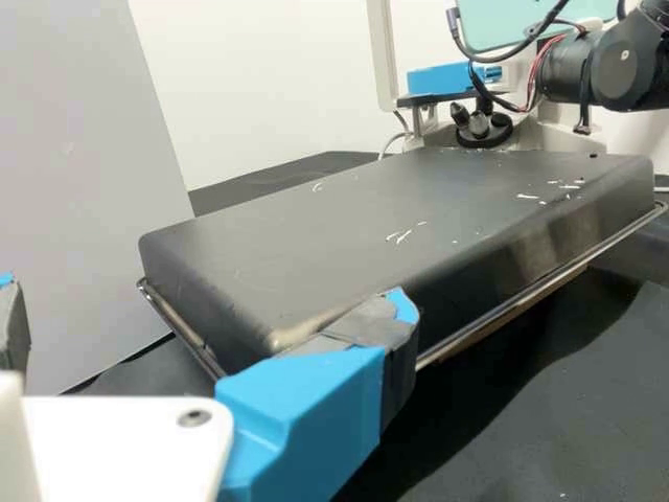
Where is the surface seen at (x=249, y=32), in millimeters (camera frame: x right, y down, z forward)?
(-196, -521, 1119)

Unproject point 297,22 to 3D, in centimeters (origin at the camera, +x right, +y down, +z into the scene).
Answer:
(-8.7, -57.8, 118.4)

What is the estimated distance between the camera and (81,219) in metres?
0.413

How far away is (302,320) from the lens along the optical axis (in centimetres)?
23.6

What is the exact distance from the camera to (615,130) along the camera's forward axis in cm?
70.7

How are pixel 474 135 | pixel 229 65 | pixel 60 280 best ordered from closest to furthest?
pixel 60 280 → pixel 474 135 → pixel 229 65

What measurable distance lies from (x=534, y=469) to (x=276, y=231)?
0.232 meters

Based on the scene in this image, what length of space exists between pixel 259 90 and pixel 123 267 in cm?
83.2

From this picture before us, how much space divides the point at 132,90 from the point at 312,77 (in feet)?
2.910

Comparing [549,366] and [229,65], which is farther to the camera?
[229,65]

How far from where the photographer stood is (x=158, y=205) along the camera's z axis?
1.497 feet

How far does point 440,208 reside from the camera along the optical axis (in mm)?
354

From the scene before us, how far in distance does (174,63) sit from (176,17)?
3.68 inches

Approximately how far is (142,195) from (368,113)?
2.739ft

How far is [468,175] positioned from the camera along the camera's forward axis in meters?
0.422

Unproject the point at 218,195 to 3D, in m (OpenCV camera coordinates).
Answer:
(-0.247, -0.126, 1.021)

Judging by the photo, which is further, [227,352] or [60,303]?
[60,303]

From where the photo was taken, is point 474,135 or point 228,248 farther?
point 474,135

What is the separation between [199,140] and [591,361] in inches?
38.42

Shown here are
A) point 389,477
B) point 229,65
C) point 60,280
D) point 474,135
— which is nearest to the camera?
point 389,477

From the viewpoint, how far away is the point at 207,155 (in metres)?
1.119

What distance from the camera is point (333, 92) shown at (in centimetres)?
121.5

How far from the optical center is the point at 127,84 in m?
0.420
